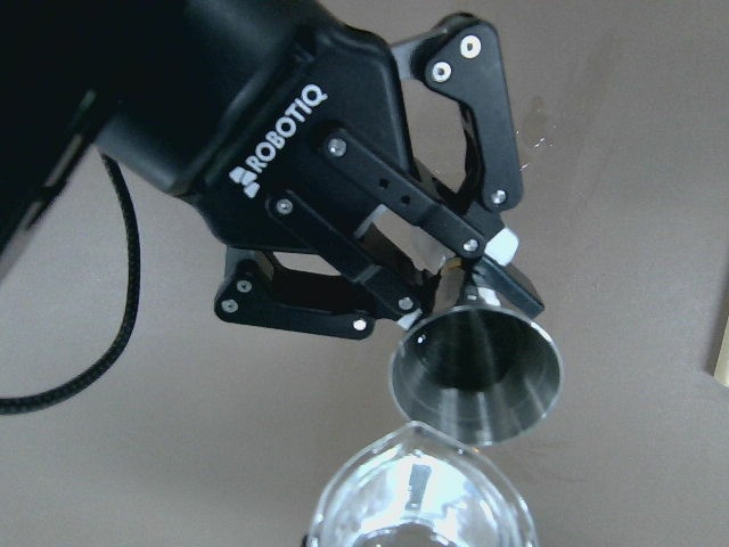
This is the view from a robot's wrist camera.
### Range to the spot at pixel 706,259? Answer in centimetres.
39.3

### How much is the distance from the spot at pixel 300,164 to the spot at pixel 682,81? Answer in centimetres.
33.3

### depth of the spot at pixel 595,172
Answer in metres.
0.392

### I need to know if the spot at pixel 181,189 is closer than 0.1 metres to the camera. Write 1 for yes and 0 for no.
0

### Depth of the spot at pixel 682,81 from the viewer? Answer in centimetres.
36.9

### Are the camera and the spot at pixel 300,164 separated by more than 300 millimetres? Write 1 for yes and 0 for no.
0

